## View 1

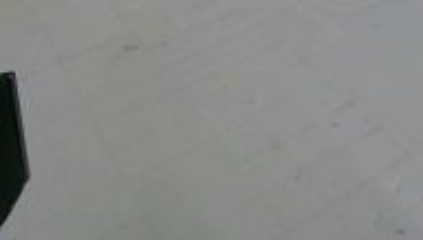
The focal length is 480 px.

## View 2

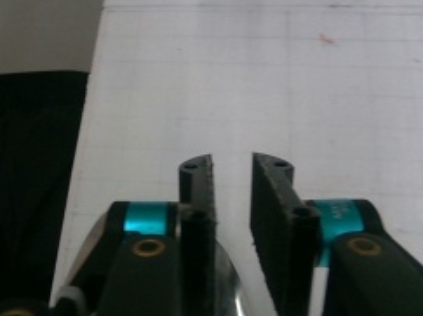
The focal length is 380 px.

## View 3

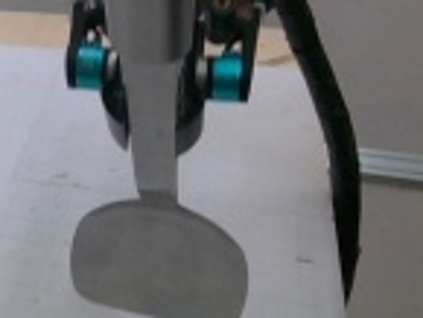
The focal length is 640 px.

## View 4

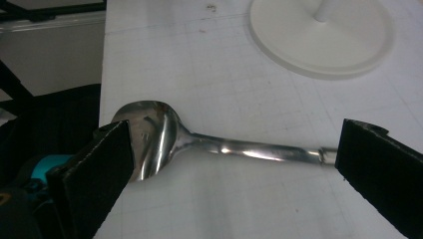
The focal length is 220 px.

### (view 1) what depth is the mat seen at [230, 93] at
256 millimetres.

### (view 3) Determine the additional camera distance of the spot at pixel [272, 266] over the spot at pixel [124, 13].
315 millimetres.

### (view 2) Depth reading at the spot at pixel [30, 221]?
349 millimetres.

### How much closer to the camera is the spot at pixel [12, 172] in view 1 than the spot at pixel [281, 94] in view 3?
521 millimetres.

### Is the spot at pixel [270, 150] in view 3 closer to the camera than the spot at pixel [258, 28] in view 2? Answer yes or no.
No.

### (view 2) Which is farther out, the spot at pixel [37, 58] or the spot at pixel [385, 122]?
The spot at pixel [37, 58].

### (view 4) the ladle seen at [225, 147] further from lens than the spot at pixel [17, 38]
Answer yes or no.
No.

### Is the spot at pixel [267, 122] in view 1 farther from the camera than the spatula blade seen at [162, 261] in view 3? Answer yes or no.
No.

